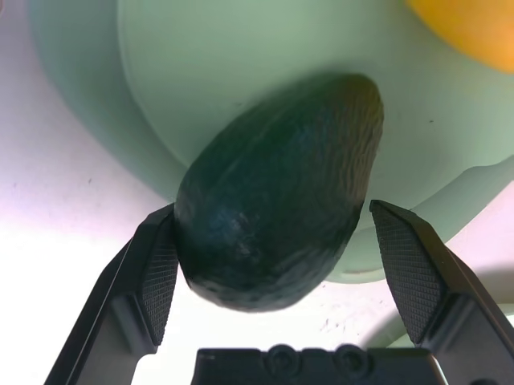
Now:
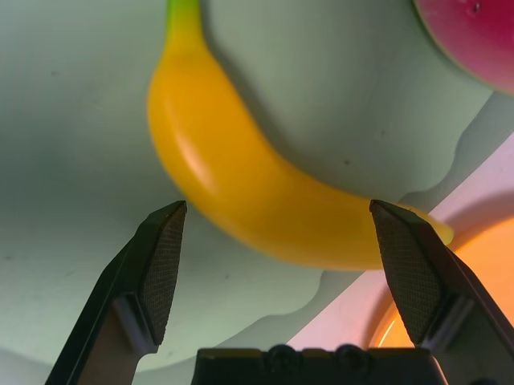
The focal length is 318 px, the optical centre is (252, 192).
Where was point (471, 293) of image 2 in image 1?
on the gripper
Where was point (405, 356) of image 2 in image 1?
on the gripper
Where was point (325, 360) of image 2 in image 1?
on the gripper
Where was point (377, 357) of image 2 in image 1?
on the gripper
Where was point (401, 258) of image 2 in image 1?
on the gripper
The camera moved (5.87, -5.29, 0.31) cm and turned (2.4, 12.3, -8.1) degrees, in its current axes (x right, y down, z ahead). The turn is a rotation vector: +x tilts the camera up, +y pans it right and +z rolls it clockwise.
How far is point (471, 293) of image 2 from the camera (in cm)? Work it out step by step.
Same point in image 1: it moves with the camera, so can't triangulate
Depth ≈ 7.5 cm
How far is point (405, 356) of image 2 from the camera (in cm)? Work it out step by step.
Same point in image 1: it moves with the camera, so can't triangulate
Depth ≈ 6.2 cm
